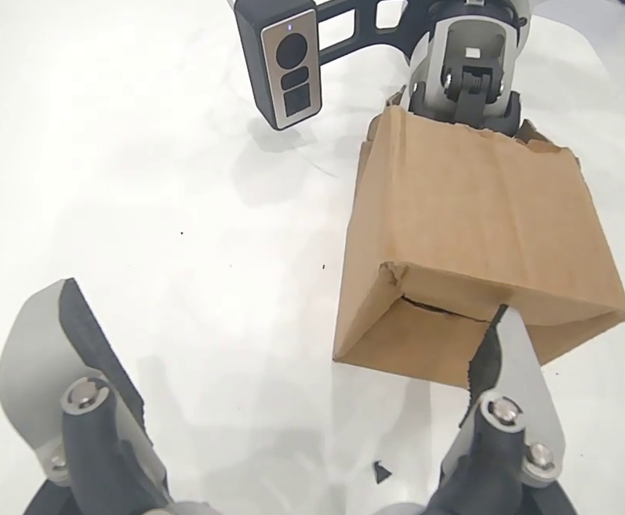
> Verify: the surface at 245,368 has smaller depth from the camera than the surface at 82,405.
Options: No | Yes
No
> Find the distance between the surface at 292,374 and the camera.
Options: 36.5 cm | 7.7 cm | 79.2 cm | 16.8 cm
16.8 cm
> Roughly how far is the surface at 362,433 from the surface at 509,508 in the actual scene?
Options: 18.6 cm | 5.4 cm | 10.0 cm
10.0 cm
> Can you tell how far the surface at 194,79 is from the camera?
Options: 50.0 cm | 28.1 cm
28.1 cm
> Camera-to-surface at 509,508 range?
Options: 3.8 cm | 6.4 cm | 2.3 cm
6.4 cm
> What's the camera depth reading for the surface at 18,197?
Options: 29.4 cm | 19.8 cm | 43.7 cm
19.8 cm
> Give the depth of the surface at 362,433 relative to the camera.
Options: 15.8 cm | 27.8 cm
15.8 cm
